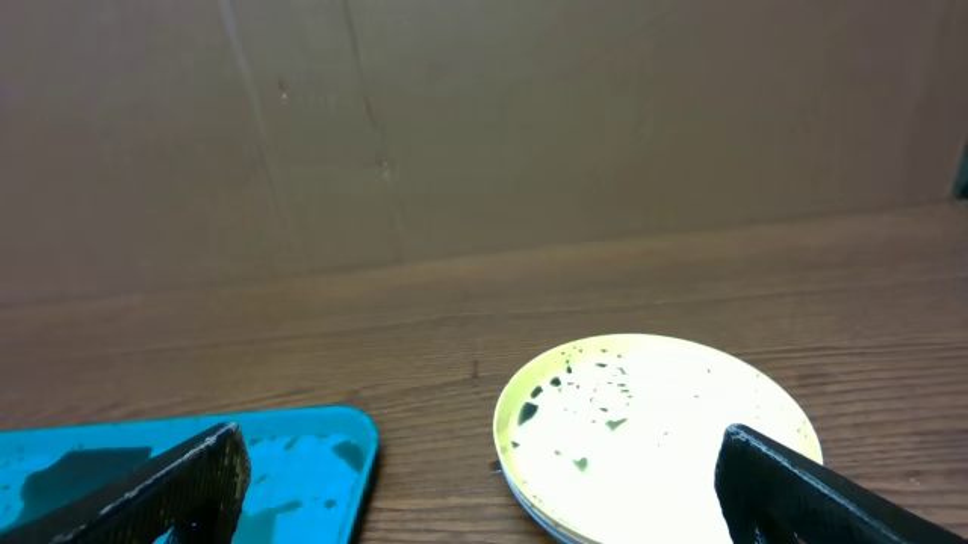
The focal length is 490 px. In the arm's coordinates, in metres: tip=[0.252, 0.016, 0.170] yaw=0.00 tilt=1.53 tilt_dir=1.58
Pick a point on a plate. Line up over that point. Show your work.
Plate: pixel (620, 405)
Going straight down, the gripper lands: below the picture
Error right in the picture ≈ 0.070 m
Error up in the picture ≈ 0.192 m
Picture right, in the arm's axes = (cos(yaw), sin(yaw)) = (cos(0.00), sin(0.00)) = (1.000, 0.000)
Picture up, in the arm's axes = (-sin(yaw), cos(yaw)) = (0.000, 1.000)
Move = error right × picture right + error up × picture up = 0.070 × (1.000, 0.000) + 0.192 × (0.000, 1.000) = (0.070, 0.192) m
New position = tip + move = (0.252, 0.016) + (0.070, 0.192) = (0.322, 0.208) m
Length of the move = √(0.070² + 0.192²) = 0.204 m
Lined up before moving (within 0.02 m)? 0.204 ≥ 0.02, so no
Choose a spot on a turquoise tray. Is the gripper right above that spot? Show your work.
Turquoise tray: pixel (310, 445)
Going straight down, the gripper lands: below the picture
Error right in the picture ≈ -0.156 m
Error up in the picture ≈ 0.195 m
Picture right, in the arm's axes = (cos(yaw), sin(yaw)) = (cos(0.00), sin(0.00)) = (1.000, 0.000)
Picture up, in the arm's axes = (-sin(yaw), cos(yaw)) = (0.000, 1.000)
Move = error right × picture right + error up × picture up = -0.156 × (1.000, 0.000) + 0.195 × (0.000, 1.000) = (-0.156, 0.195) m
New position = tip + move = (0.252, 0.016) + (-0.156, 0.195) = (0.096, 0.211) m
Length of the move = √((-0.156)² + 0.195²) = 0.250 m
Lined up (within 0.02 m)? 0.250 ≥ 0.02, so no
